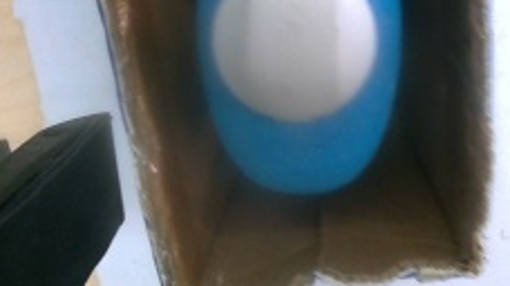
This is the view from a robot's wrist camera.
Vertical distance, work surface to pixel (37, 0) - 0 mm
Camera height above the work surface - 291 mm
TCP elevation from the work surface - 183 mm
